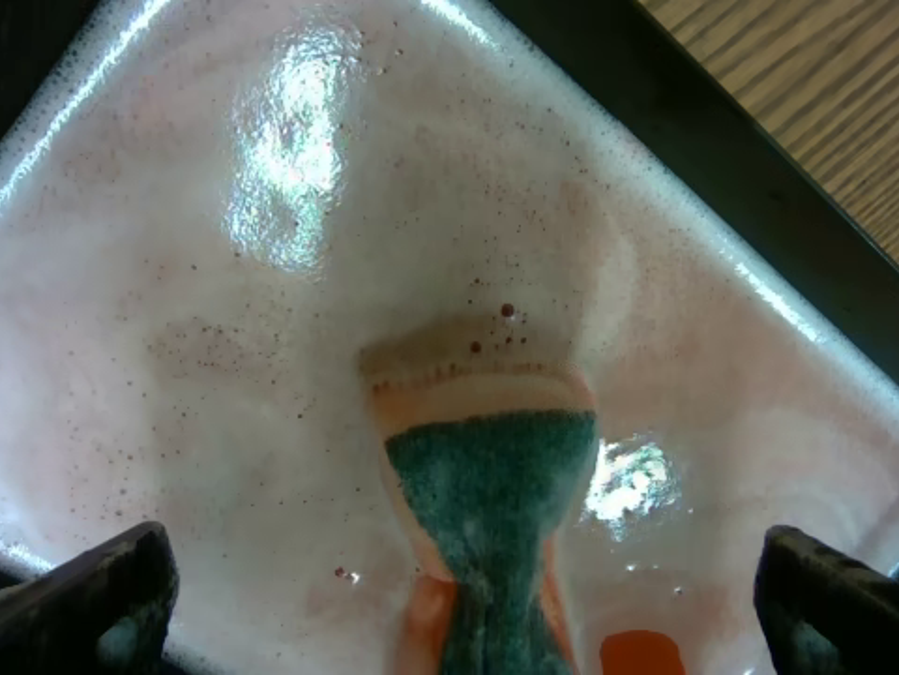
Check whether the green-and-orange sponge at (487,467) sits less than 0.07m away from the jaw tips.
yes
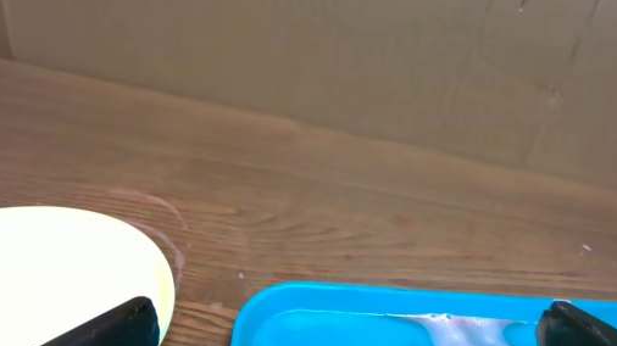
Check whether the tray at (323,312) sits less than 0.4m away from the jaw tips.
yes
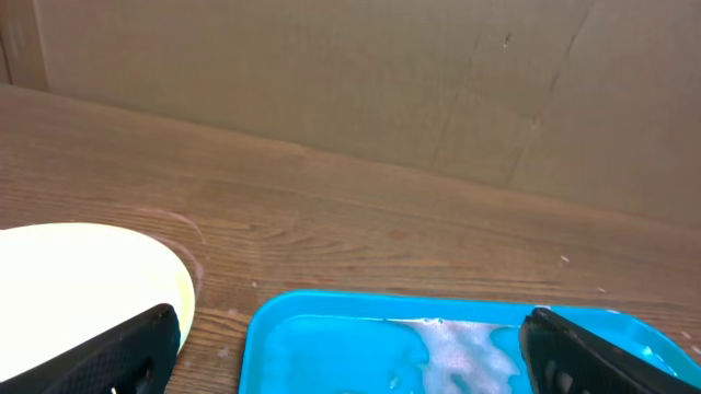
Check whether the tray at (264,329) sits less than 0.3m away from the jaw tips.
yes
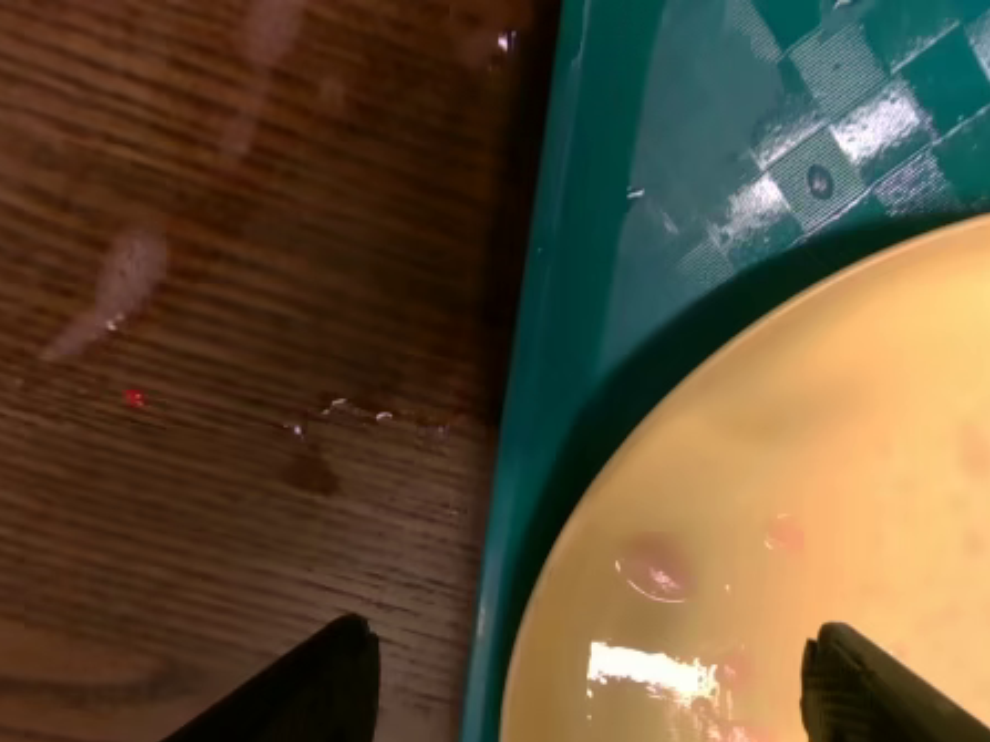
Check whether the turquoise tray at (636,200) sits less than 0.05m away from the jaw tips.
no
